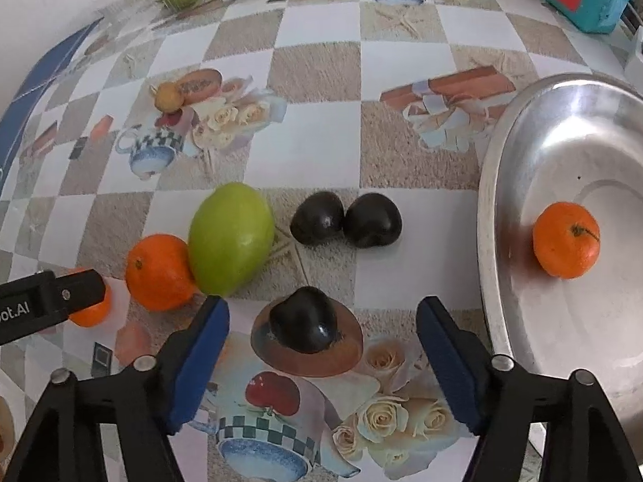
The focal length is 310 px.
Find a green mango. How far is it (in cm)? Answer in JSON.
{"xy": [232, 230], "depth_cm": 12.9}
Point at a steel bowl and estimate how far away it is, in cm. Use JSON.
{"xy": [575, 138], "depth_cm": 14.4}
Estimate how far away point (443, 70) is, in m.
0.182
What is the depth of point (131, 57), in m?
0.261
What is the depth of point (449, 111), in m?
0.169
